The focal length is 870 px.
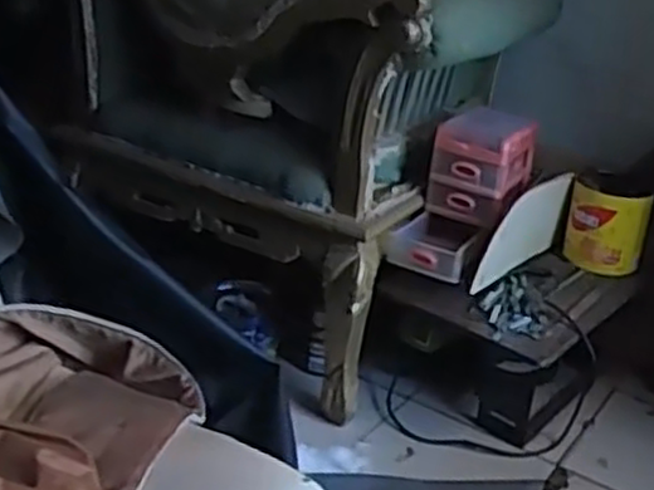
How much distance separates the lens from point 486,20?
1.34m

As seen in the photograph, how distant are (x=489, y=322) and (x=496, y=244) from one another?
12.5 centimetres

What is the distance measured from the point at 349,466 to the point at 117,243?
1.697 ft

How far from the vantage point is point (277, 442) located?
3.868 ft

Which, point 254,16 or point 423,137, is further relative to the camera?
point 423,137

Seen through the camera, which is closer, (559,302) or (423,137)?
(559,302)

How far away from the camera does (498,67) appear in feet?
5.50

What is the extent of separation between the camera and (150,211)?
159.6 cm

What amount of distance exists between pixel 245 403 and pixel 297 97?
0.53 m

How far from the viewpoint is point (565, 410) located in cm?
153.2

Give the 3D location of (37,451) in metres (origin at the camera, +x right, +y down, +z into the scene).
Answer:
(-0.265, 0.192, 0.882)

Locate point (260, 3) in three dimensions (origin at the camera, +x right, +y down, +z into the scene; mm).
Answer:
(-96, -372, 1345)

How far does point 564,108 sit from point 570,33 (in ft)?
0.48

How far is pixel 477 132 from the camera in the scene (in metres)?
1.46

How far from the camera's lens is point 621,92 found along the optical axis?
1572mm

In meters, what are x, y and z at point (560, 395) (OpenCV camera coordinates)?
(0.431, 0.277, 1.568)

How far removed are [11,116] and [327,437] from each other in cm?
69.8

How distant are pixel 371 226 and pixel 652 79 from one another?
628mm

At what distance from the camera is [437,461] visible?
143.5 centimetres

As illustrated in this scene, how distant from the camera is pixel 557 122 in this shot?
163.4 cm
